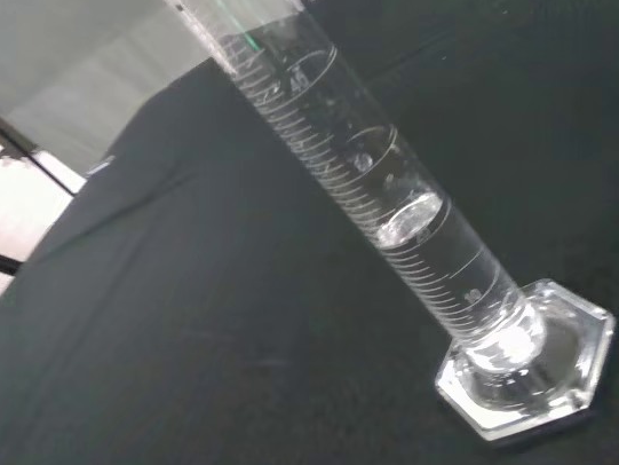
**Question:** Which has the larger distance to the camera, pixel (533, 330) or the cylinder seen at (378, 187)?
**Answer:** Pixel (533, 330) is deeper.

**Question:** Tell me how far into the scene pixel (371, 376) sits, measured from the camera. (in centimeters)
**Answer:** 29 centimeters or so.

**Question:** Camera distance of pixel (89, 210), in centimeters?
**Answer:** About 76 centimeters.

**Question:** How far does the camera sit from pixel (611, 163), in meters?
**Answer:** That's 0.29 meters.

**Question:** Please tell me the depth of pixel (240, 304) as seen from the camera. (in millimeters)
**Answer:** It's 399 millimeters away.

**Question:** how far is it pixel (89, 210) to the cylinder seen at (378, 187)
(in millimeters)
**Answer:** My estimate is 622 millimeters.

